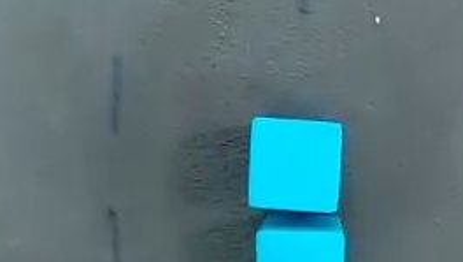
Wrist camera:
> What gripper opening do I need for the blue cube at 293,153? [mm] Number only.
31
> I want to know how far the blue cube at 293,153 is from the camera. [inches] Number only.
4.7
